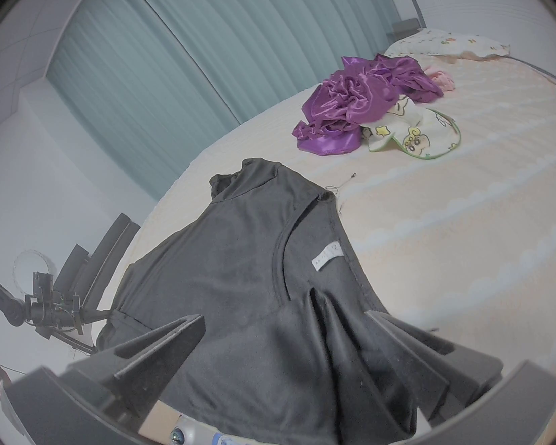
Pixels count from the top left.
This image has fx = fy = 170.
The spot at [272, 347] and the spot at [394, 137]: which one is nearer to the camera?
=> The spot at [272, 347]
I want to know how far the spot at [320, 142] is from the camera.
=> 0.290 m
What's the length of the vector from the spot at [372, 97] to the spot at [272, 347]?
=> 0.290 m
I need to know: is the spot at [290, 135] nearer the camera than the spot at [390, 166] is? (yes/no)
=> No
